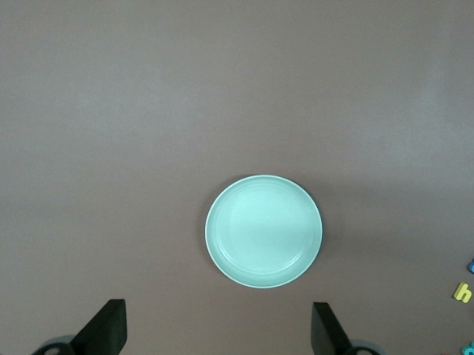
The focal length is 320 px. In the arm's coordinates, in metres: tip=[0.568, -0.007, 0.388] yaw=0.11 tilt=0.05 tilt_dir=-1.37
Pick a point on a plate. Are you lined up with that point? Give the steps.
Plate: pixel (263, 227)
Spot straight below the gripper: (233, 204)
Offset right in the picture ≈ 0.054 m
Offset up in the picture ≈ -0.042 m
Picture right, in the arm's axes = (cos(yaw), sin(yaw)) = (cos(0.11), sin(0.11)) = (0.994, 0.110)
Picture up, in the arm's axes = (-sin(yaw), cos(yaw)) = (-0.110, 0.994)
Move = offset right × picture right + offset up × picture up = 0.054 × (0.994, 0.110) + (-0.042) × (-0.110, 0.994) = (0.058, -0.036) m
New position = tip + move = (0.568, -0.007) + (0.058, -0.036) = (0.626, -0.043) m
Distance to move = √(0.058² + (-0.036)²) = 0.068 m
Lined up (within 0.02 m)? 0.068 ≥ 0.02, so no
